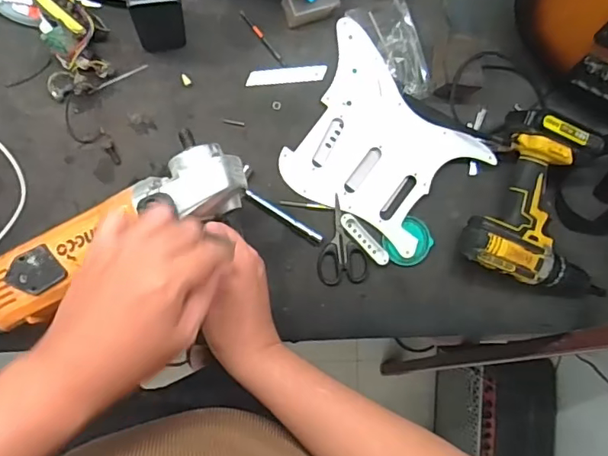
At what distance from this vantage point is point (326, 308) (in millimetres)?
671

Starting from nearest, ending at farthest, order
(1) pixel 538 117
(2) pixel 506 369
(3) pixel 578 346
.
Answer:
(1) pixel 538 117
(3) pixel 578 346
(2) pixel 506 369

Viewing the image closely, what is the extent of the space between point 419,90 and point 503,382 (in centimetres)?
88.7

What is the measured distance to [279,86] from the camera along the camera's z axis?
65.9 cm

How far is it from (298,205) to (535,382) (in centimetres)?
94.5

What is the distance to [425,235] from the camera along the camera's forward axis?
2.259 feet

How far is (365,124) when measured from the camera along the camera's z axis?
0.67m

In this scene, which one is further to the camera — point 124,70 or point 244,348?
point 124,70

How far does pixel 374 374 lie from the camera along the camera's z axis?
1451 millimetres

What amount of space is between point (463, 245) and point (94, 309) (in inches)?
19.03

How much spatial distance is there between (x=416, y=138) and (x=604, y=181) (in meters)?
0.29

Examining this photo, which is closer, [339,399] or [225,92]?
[339,399]

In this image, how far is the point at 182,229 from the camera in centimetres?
38.4

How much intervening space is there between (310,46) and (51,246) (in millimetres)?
396

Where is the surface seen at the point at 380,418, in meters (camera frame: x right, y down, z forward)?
(0.061, 0.152, 0.423)

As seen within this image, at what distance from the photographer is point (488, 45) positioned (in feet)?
2.34

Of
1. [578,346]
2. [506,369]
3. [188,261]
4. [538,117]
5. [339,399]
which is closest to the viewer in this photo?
[188,261]

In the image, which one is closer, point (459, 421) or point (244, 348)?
point (244, 348)

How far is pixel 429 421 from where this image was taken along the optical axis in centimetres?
151.3

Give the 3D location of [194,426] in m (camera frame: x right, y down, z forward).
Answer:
(-0.090, 0.162, 0.429)

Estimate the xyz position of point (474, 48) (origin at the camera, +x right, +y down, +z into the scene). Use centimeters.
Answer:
(21.5, -22.7, 64.7)

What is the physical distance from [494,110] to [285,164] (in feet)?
1.00

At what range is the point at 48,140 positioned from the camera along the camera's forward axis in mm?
610
